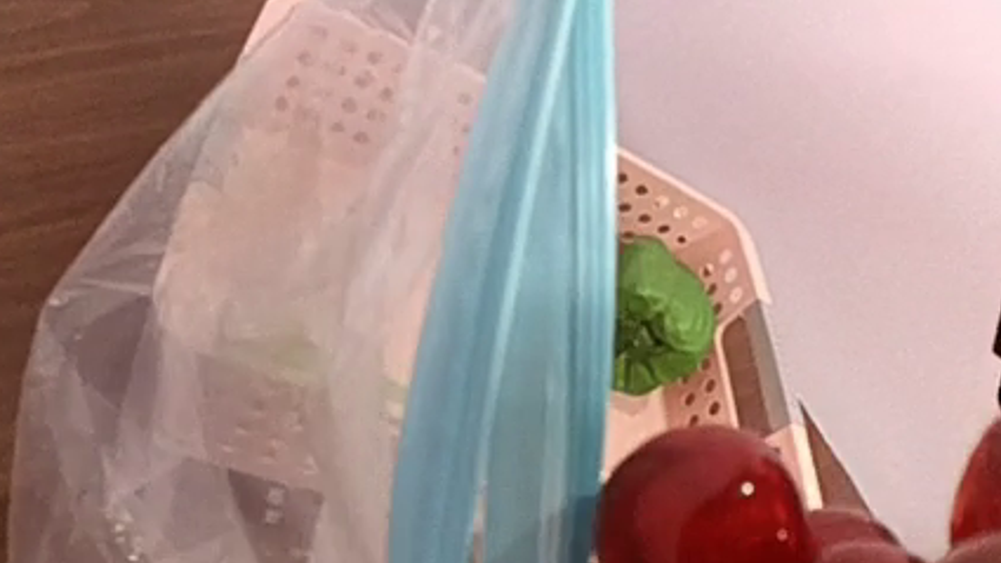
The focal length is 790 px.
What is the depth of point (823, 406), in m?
0.569
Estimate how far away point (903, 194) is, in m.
0.487
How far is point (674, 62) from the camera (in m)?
0.584
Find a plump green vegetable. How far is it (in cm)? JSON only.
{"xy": [665, 312], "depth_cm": 38.6}
